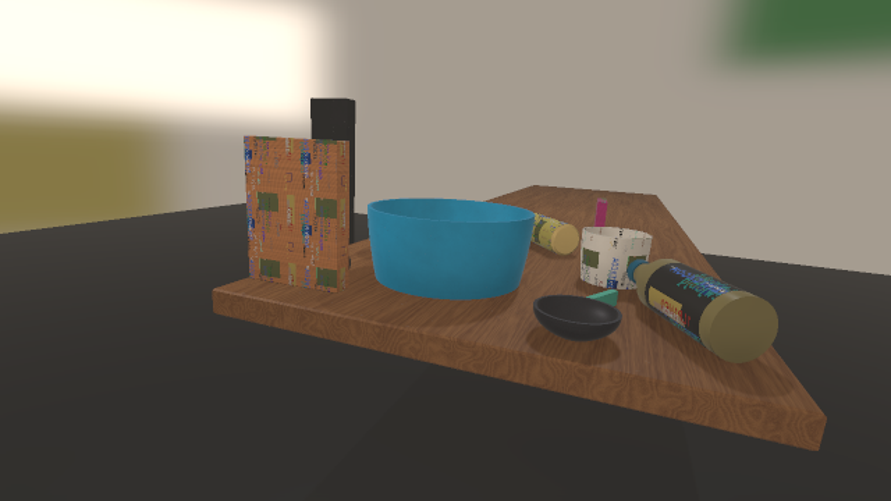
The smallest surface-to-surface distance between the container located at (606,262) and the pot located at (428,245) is 7.6 cm.
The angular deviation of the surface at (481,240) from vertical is 5 deg.
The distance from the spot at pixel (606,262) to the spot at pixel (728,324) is 20.9 cm.
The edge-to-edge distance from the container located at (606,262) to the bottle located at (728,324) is 1.6 cm.
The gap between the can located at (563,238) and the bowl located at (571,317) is 29.1 cm.
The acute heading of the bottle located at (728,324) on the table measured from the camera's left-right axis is 86 deg.
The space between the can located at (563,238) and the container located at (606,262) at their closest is 9.5 cm.
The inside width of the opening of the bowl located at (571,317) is 7.4 cm.
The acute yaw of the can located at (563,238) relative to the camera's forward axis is 16 deg.
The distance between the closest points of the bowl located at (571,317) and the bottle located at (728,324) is 5.5 cm.
